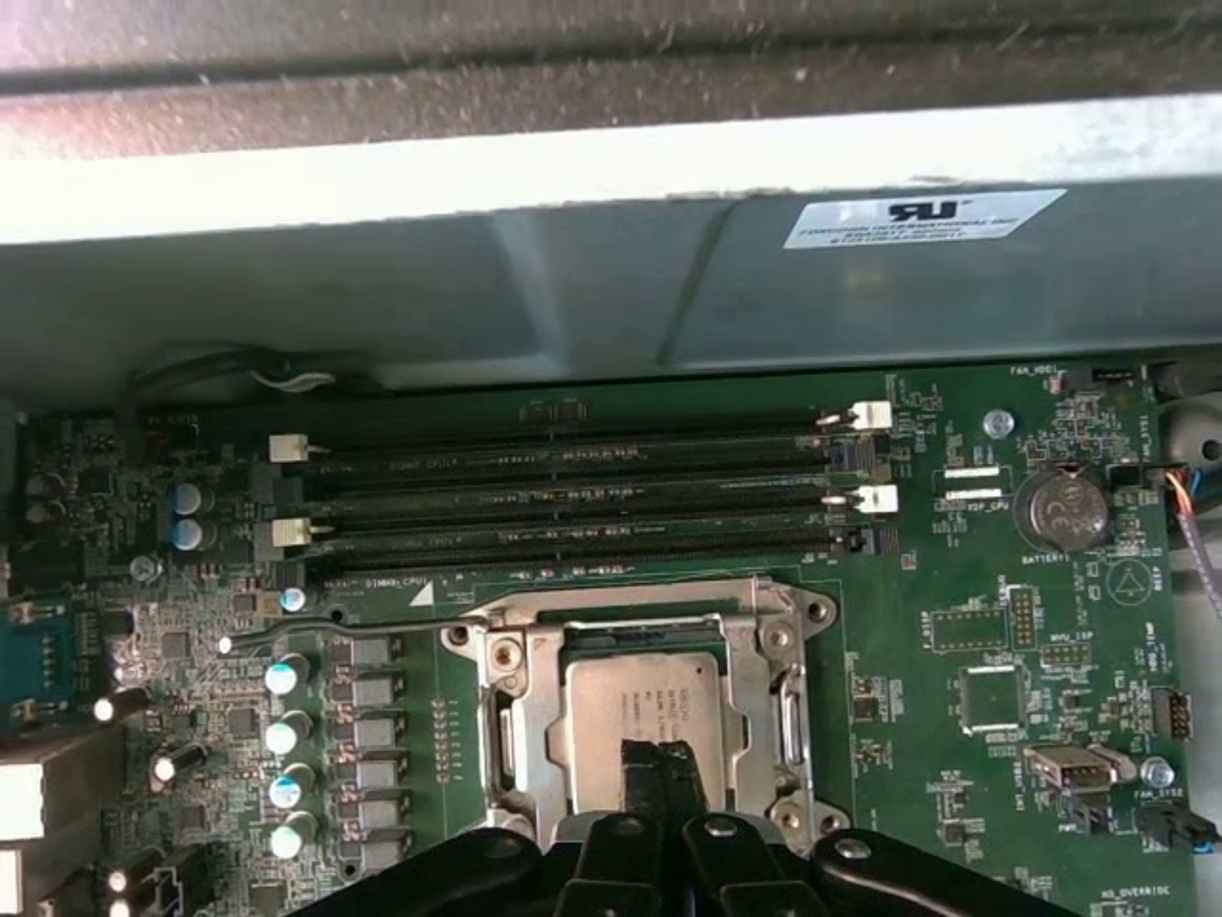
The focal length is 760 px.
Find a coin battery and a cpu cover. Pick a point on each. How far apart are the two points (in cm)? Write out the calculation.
Coin battery: pixel (1056, 509), depth ≈ 19.4 cm
Cpu cover: pixel (533, 738), depth ≈ 18.9 cm
Difference across the image ≈ 14.7 cm
Depth difference = 19.4 − 18.9 = 0.5 cm
Straight-line distance = √(difference across the image² + depth difference²) = √(14.7² + 0.5²) = 14.7 cm
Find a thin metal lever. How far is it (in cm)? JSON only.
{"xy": [386, 627], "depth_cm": 17.5}
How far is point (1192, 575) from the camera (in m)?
0.215
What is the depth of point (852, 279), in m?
0.120
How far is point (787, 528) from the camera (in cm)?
19.7
